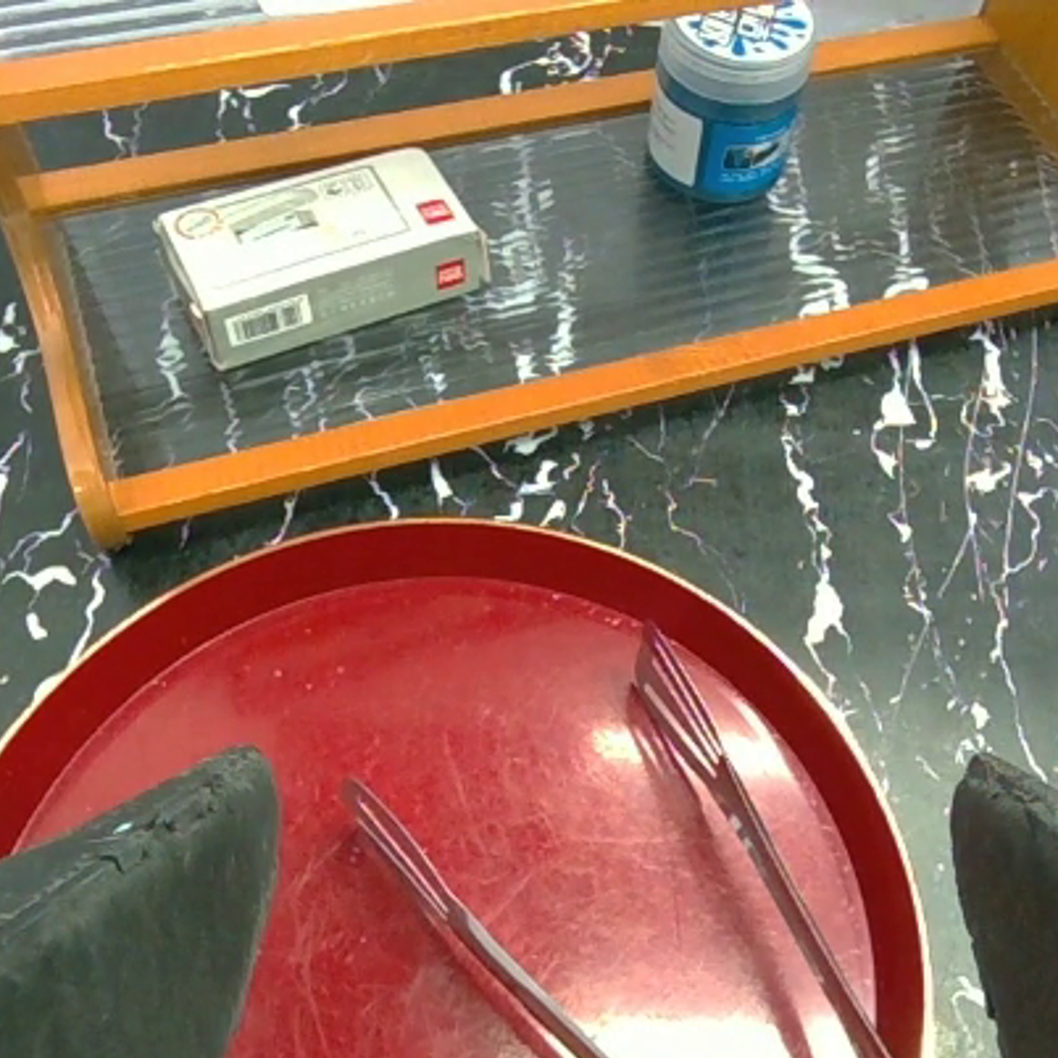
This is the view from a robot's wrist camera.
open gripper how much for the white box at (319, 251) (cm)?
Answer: 6.2cm
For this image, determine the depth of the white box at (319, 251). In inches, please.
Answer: 16.9in
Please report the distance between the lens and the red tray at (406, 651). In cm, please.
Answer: 40.6cm
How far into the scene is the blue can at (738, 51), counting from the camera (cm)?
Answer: 45.5cm
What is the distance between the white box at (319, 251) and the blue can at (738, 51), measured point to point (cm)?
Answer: 18.6cm
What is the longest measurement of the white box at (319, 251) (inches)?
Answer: 4.4in
